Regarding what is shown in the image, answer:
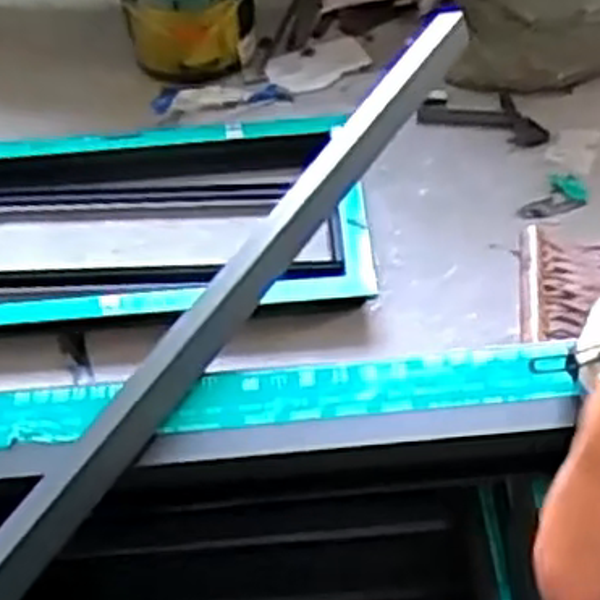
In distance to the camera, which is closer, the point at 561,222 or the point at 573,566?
the point at 573,566

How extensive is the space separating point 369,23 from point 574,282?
1.168m

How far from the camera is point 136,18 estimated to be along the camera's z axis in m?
2.131

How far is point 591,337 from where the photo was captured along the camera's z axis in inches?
23.21

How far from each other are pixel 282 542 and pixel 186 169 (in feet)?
4.336

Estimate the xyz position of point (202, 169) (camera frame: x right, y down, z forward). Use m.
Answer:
(-0.190, -0.254, 2.012)

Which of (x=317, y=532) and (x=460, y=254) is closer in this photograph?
(x=317, y=532)

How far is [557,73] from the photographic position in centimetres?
215.7

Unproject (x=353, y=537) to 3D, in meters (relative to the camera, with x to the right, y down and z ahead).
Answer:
(0.043, 0.192, 0.787)

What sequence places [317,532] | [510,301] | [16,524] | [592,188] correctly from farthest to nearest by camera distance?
[592,188] > [510,301] > [317,532] > [16,524]

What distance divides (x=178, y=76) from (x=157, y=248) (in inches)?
21.93

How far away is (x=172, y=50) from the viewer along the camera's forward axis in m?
2.157

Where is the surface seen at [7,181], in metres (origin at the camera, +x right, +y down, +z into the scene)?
(-0.574, -0.227, 2.003)

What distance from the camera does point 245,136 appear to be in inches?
80.27

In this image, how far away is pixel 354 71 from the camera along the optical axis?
2.279 m

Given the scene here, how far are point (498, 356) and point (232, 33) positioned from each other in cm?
163.9

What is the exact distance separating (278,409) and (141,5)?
1666mm

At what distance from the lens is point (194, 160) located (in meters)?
2.016

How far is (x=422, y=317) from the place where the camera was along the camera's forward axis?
5.798 feet

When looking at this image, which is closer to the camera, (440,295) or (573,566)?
(573,566)

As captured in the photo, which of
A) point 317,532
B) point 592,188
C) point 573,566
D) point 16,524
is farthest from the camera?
point 592,188

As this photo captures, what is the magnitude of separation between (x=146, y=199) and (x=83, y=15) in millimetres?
842

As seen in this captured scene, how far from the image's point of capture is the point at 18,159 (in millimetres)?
1995
